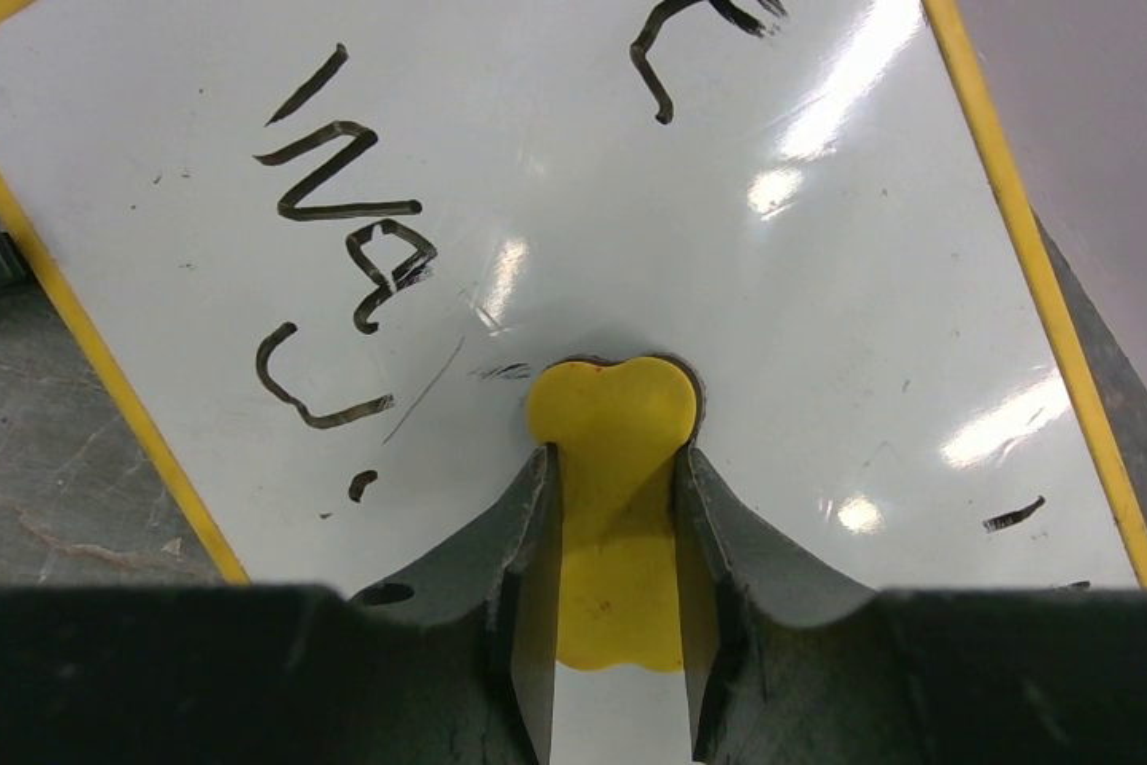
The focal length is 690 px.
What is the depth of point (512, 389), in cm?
16.1
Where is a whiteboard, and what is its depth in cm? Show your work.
Location: (765, 238)
Opposite edges: (74, 296), (1031, 296)
Size in the image = 1031 - 74 = 957 px
True size ~ 22.1 cm
Distance from the camera = focal length * true size / size in the image = 690 * 22.1 / 957 = 15.9 cm
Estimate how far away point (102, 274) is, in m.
0.161
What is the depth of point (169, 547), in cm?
18.7
